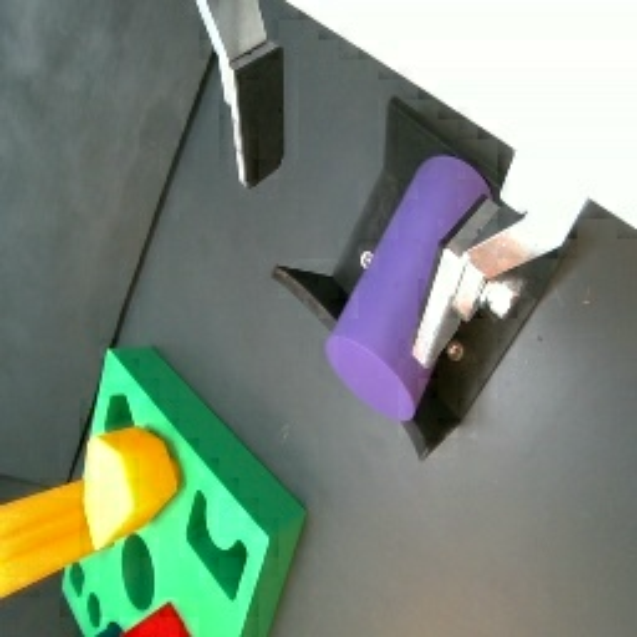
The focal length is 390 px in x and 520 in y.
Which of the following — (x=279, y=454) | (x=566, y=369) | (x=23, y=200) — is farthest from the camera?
(x=23, y=200)

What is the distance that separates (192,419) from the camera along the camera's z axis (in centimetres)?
35.1

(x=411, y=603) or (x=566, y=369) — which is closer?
(x=566, y=369)

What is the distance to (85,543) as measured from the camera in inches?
14.20

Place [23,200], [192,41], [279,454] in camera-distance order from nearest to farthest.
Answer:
[279,454], [192,41], [23,200]

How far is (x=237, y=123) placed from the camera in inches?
6.01

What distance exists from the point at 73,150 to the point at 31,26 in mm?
81

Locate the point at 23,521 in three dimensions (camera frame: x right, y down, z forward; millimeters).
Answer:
(-245, 128, 329)

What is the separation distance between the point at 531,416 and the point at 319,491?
0.16 m

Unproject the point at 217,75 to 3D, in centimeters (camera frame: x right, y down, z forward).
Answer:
(-9.0, -17.8, 37.5)

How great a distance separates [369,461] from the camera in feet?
0.94

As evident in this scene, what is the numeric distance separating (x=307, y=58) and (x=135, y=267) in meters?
0.25

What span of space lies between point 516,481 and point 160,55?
1.293 feet

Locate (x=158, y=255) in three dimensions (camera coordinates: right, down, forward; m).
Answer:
(-0.167, -0.054, 0.423)

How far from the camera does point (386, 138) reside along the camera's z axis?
257 millimetres

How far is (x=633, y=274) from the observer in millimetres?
205

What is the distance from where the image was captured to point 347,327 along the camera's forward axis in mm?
184

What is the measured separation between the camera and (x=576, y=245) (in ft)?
0.72

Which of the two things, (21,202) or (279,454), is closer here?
(279,454)

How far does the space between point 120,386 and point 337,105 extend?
10.96 inches

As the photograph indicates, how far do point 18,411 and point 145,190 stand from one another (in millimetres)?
271

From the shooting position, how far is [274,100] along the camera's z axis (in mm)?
157

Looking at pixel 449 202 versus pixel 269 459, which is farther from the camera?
pixel 269 459
